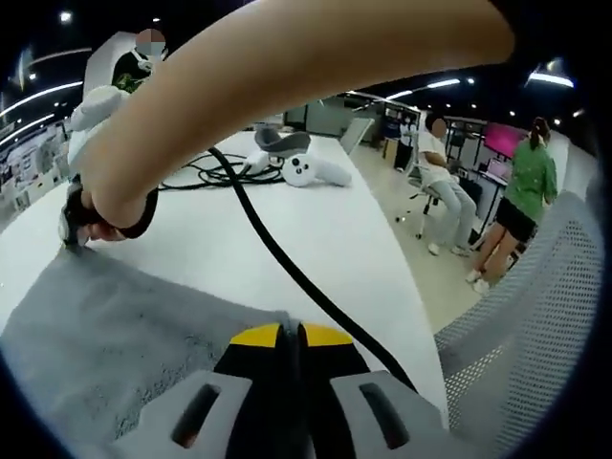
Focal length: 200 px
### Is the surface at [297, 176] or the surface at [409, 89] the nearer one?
surface at [297, 176]

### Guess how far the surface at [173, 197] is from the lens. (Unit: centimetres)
29.6

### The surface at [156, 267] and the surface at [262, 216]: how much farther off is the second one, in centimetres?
10.7

